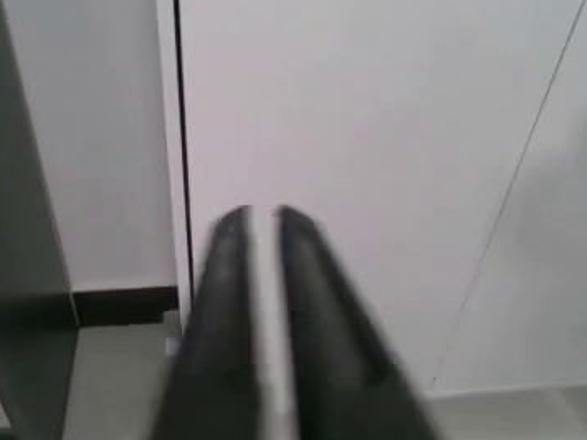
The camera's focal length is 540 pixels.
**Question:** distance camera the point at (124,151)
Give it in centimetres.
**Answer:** 52.0 cm, roughly.

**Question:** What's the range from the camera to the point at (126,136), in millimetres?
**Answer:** Approximately 512 mm.

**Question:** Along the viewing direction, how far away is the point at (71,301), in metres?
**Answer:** I'd estimate 0.613 m.

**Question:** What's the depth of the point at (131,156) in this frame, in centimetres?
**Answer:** It's about 52.6 cm away.

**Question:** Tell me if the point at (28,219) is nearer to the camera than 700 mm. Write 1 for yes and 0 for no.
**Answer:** 1

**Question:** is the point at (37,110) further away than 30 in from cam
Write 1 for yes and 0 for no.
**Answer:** 0

